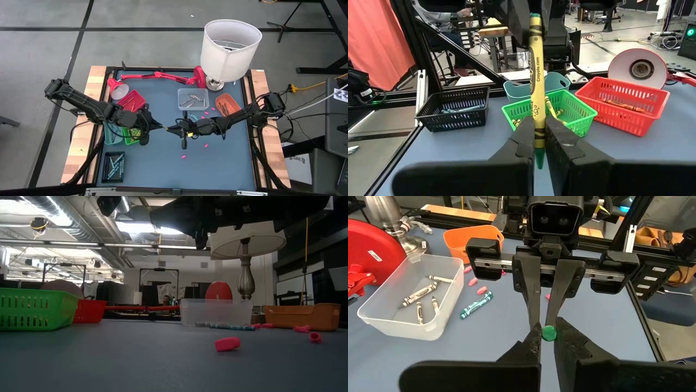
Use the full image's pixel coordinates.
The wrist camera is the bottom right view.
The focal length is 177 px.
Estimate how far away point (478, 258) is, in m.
0.20
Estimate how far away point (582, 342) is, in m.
0.07
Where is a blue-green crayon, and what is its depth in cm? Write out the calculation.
Position in the image: (476, 306)
Edge pixels: (460, 318), (492, 295)
Size in the image = sqrt((492 - 460)^2 + (318 - 295)^2) = 39 px
Actual size ≈ 8.8 cm
Distance from the camera = focal length * actual size / size in the image = 177 * 8.8 / 39 = 39.9 cm
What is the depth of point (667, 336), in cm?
129.7
